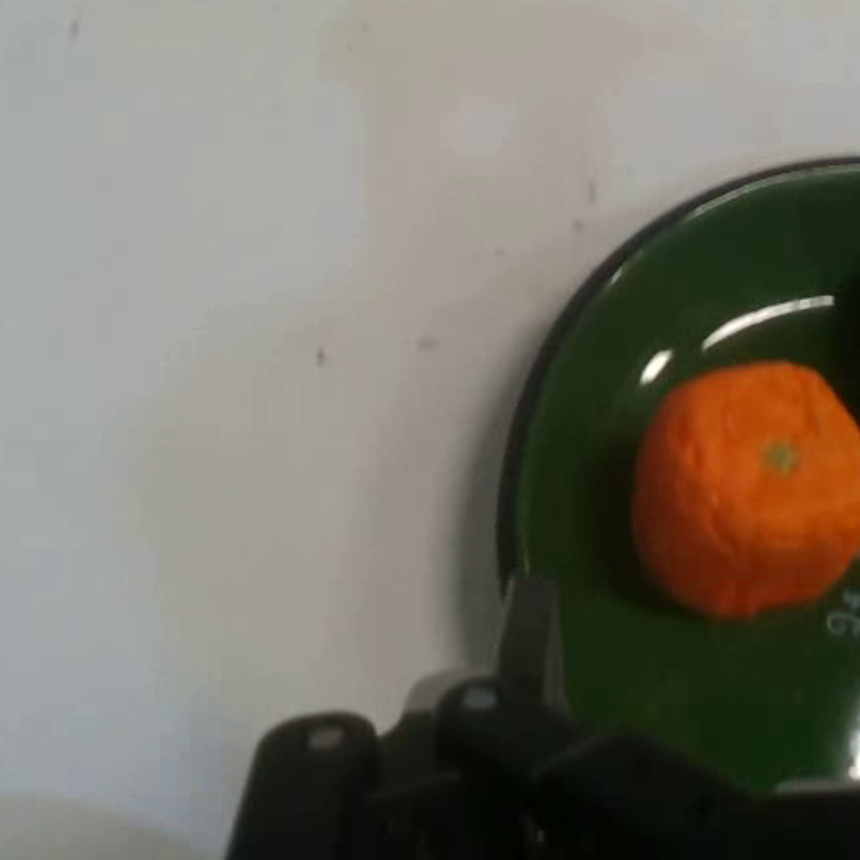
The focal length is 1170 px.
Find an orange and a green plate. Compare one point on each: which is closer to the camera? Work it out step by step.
Orange: at (753, 469), depth ≈ 28.2 cm
Green plate: at (839, 685), depth ≈ 31.2 cm
Compare the depths: 28.2 < 31.2
Closer: orange
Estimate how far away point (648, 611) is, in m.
0.314
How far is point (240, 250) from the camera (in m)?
0.347
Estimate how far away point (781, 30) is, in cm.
40.2
